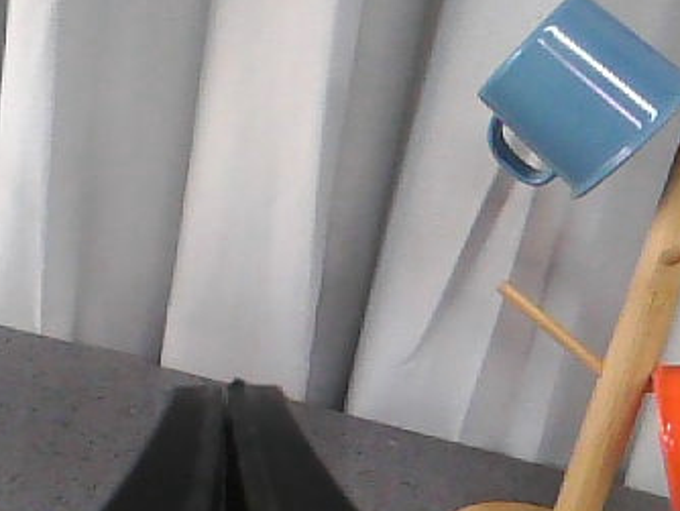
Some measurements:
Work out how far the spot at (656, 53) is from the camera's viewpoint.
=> 45.2 centimetres
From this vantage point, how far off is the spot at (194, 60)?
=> 63.7 centimetres
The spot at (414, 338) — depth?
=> 65.7 centimetres
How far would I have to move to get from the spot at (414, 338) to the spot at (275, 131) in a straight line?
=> 16.1 centimetres
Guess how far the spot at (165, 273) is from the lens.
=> 69.7 centimetres
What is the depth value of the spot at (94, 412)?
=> 62.5 centimetres
